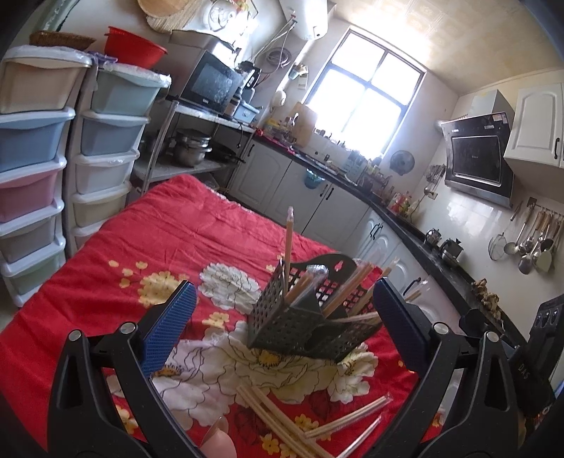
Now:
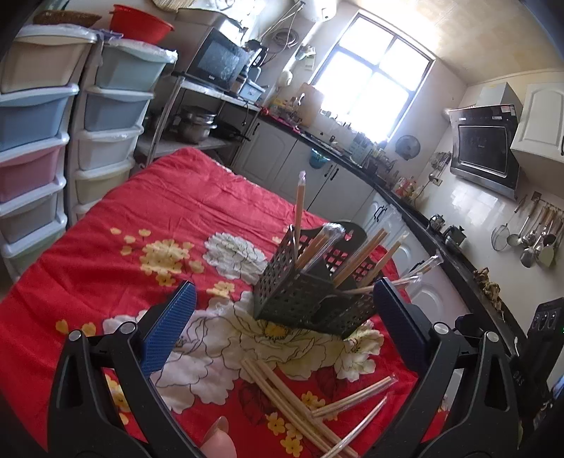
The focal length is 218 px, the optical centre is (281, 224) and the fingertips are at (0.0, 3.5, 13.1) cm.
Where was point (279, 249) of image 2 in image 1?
[271, 282]
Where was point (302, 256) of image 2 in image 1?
[291, 291]
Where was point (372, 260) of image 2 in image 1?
[363, 287]
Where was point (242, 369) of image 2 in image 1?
[238, 394]
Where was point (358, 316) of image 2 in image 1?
[350, 341]
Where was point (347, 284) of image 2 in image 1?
[337, 313]
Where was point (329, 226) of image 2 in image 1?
[312, 267]
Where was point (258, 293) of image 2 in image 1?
[252, 323]
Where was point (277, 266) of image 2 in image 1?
[269, 299]
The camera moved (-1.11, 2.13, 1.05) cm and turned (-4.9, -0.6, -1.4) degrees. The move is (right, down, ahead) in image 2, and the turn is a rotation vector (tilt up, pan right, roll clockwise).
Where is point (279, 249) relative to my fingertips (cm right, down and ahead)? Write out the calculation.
Match in image 1: (271, 282)
Lens distortion: too large to triangulate
Depth ≈ 29.4 cm
Right of the camera = (x − centre x) × depth / focal length = (279 − 281) × 29.4 / 218 = -0.3 cm
Down from the camera = (y − centre y) × depth / focal length = (249 − 224) × 29.4 / 218 = 3.4 cm
Offset = (right, down, depth) − fingertips = (-0.3, 3.4, 29.4) − (0.0, 3.5, 13.1) = (-0.3, -0.1, 16.3) cm
Between the fingers? no
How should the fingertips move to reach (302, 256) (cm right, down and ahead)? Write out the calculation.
Match in image 1: (291, 291)
Lens distortion: too large to triangulate
Depth ≈ 22.0 cm
Right of the camera = (x − centre x) × depth / focal length = (302 − 281) × 22.0 / 218 = 2.1 cm
Down from the camera = (y − centre y) × depth / focal length = (256 − 224) × 22.0 / 218 = 3.2 cm
Offset = (right, down, depth) − fingertips = (2.1, 3.2, 22.0) − (0.0, 3.5, 13.1) = (2.1, -0.3, 8.9) cm
Between the fingers? no
